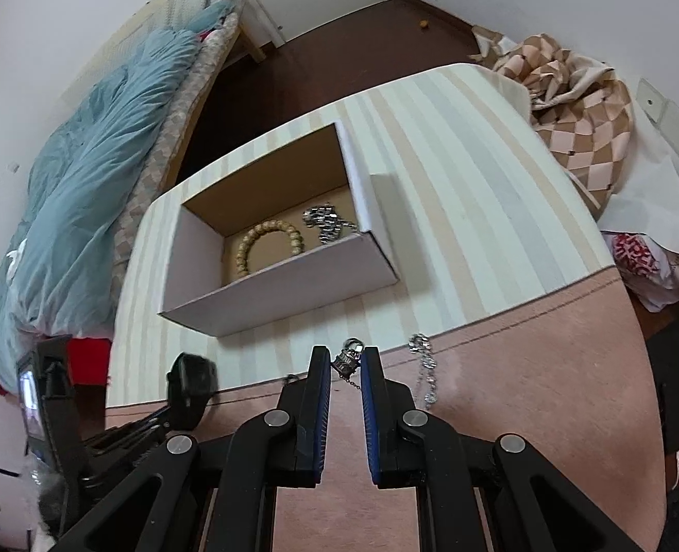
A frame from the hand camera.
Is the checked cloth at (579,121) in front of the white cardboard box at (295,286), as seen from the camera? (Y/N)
N
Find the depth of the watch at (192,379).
23.8 cm
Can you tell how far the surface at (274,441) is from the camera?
7.0 cm
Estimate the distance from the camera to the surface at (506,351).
17.9 cm
